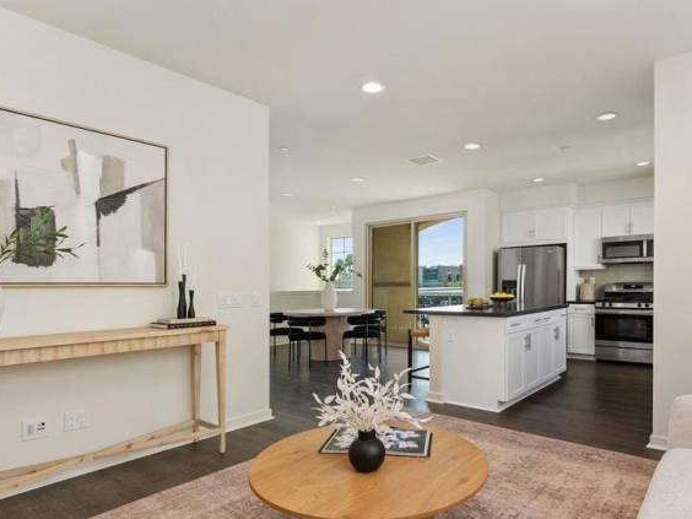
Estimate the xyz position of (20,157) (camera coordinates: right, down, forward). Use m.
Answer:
(-1.82, -0.57, 2.88)

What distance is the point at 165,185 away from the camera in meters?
3.47

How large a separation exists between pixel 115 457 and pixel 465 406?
9.27ft

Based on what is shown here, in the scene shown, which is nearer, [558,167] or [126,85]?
[126,85]

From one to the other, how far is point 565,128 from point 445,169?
77.5 inches

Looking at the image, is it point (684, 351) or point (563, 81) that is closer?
point (684, 351)

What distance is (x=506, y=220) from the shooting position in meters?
7.62

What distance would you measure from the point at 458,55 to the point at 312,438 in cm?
260

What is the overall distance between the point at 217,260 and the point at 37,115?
4.65 ft

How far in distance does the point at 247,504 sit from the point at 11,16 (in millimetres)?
3002

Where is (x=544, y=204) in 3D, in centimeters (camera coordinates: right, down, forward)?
(320, -88, 715)

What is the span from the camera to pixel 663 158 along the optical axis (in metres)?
3.02

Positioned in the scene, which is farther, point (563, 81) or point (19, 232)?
point (563, 81)

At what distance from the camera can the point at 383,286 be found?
8919 mm

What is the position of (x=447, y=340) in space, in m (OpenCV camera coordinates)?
(1.01, 0.81, 4.47)

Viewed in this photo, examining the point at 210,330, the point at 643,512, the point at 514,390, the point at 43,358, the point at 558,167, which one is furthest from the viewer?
the point at 558,167

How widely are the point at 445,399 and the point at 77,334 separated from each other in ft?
10.1

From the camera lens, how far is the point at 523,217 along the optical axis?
737cm

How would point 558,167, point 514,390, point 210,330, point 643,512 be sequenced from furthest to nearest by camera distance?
1. point 558,167
2. point 514,390
3. point 210,330
4. point 643,512

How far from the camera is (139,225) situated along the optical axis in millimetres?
3338

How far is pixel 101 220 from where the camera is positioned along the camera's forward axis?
10.4 feet

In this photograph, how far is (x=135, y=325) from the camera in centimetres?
330

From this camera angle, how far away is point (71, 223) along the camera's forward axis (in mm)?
3050
